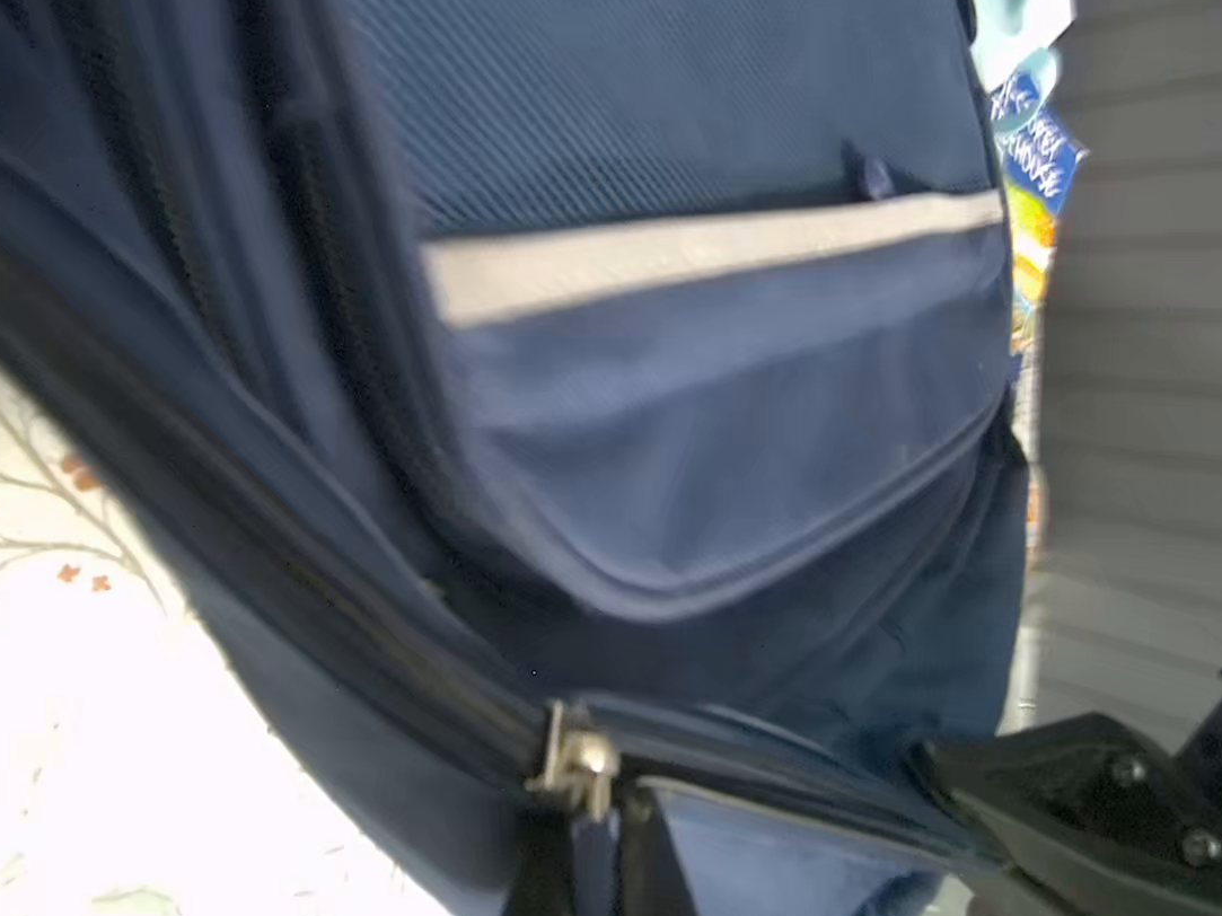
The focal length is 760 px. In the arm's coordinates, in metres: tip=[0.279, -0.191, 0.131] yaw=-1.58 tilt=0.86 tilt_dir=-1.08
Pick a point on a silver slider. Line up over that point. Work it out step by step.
Silver slider: at (572, 760)
Where the gripper would land: (208, 596)
Offset right in the picture ≈ -0.011 m, ignoring height (the point only appears right of the landing spot because of the viewpoint)
Offset up in the picture ≈ 0.018 m, ignoring height (the point only appears below the landing spot because of the viewpoint)
Picture right, in the arm's axes = (cos(yaw), sin(yaw)) = (cos(-1.58), sin(-1.58)) = (-0.009, -1.000)
Picture up, in the arm's axes = (-sin(yaw), cos(yaw)) = (1.000, -0.009)
Move = offset right · picture right + offset up · picture up = -0.011 · (-0.009, -1.000) + 0.018 · (1.000, -0.009) = (0.018, 0.011) m
Target = tip + move = (0.279, -0.191) + (0.018, 0.011) = (0.297, -0.180) m
Length of the move = √(0.018² + 0.011²) = 0.021 m
Lined up already (within 0.02 m)? 0.021 ≥ 0.02, so no
